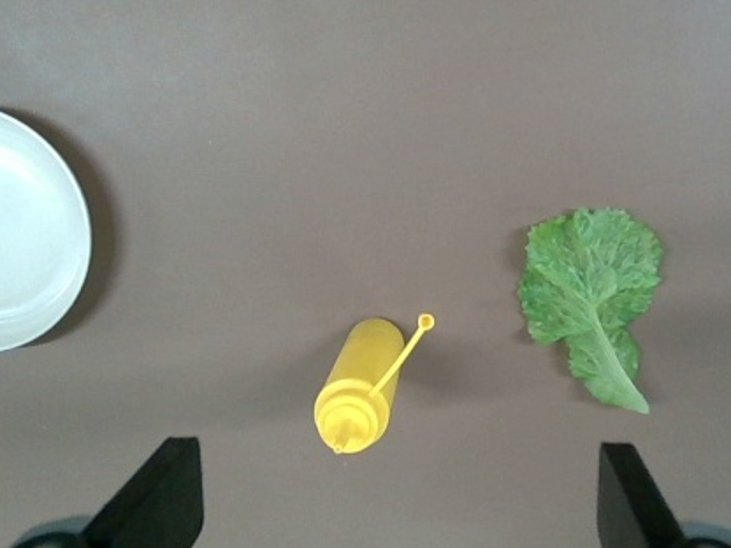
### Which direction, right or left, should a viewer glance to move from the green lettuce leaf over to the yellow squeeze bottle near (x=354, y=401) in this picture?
Left.

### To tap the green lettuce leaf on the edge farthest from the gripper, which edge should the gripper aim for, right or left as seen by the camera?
Right.

